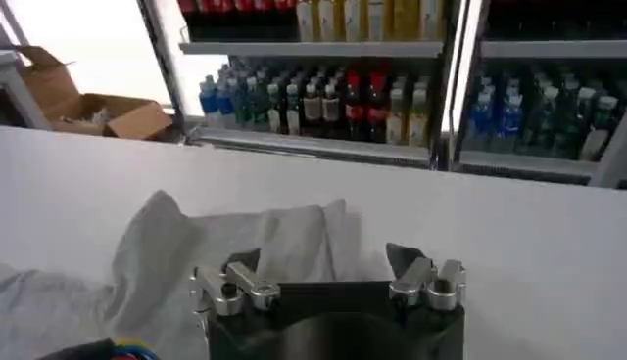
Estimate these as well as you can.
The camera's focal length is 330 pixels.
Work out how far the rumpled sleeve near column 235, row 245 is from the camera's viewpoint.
24.3 centimetres.
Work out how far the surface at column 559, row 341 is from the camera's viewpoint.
17.0 centimetres.
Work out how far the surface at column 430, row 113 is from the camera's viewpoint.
103.7 centimetres.
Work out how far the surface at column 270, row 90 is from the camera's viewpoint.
114.6 centimetres.
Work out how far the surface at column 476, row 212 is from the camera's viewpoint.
25.1 centimetres.
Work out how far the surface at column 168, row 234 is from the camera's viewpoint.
24.7 centimetres.
